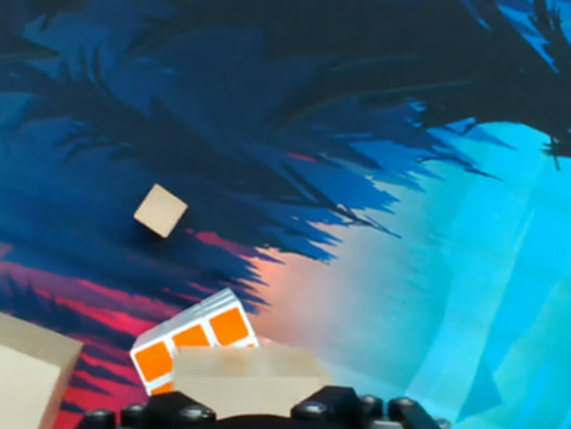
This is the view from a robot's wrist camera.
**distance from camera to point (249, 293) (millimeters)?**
I'd say 364 mm.

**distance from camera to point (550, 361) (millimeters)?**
I'd say 386 mm.

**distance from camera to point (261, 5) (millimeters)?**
I'd say 365 mm.

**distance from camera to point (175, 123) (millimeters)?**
I'd say 359 mm.

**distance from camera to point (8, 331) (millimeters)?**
I'd say 314 mm.

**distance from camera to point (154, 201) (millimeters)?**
I'd say 339 mm.

